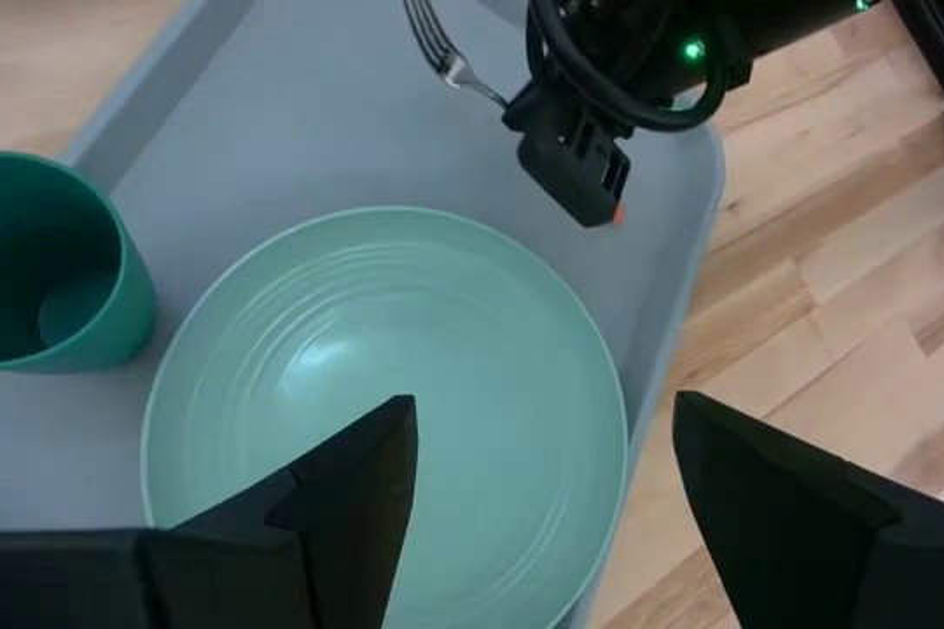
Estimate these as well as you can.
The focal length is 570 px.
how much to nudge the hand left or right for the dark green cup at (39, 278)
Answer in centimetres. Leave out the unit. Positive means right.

-23.2

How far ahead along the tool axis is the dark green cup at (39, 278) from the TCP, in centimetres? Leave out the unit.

16.6

